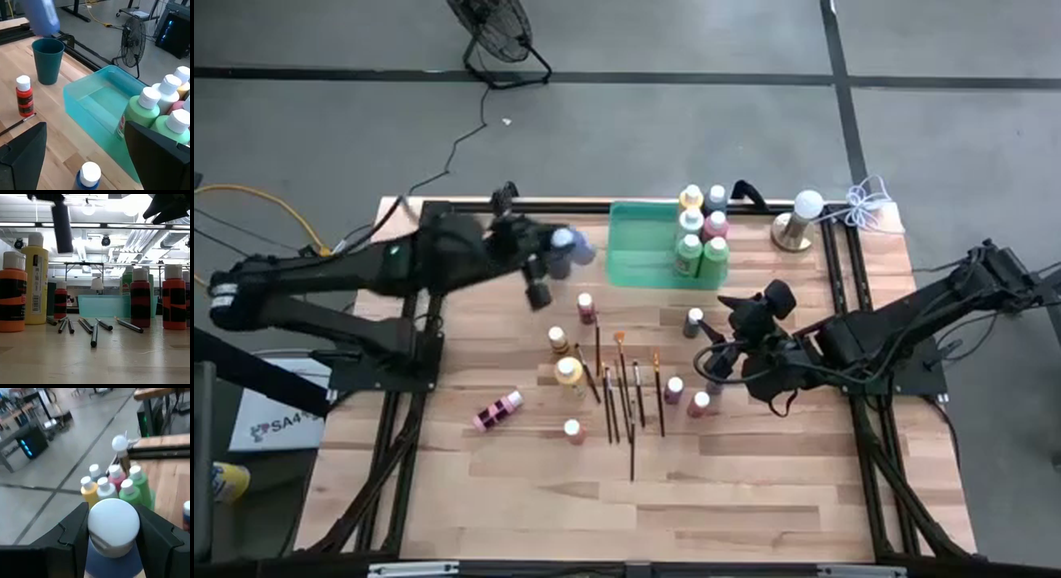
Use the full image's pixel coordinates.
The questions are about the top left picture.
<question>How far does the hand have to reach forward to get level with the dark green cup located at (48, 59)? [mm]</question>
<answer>337</answer>
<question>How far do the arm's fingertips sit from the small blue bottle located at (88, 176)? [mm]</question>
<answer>144</answer>
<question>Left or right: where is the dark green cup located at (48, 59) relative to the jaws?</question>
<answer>left</answer>
